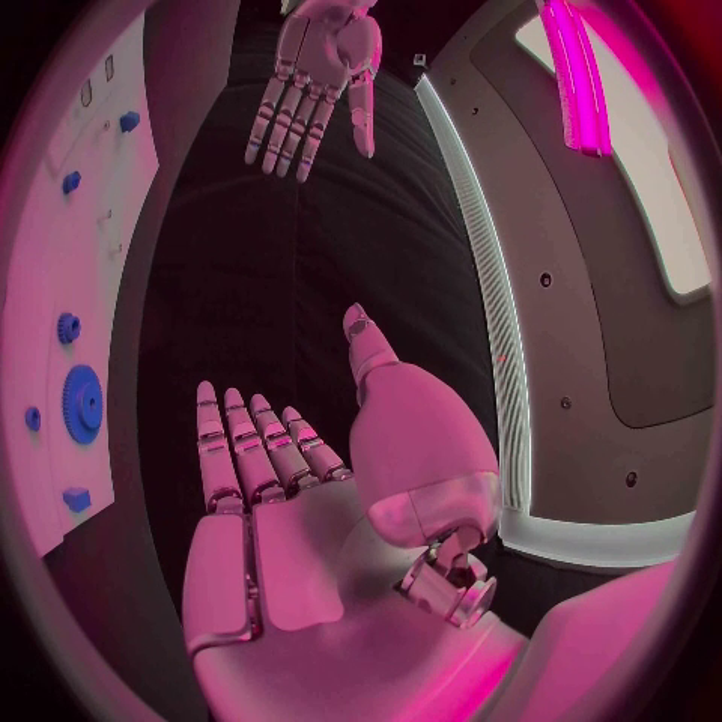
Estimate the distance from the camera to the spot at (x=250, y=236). 519 mm
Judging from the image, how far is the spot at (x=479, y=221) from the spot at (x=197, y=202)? 1639 mm
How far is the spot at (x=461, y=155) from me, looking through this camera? 1235 mm
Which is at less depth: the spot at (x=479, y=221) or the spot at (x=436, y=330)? the spot at (x=436, y=330)
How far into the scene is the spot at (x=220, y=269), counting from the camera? 465 mm
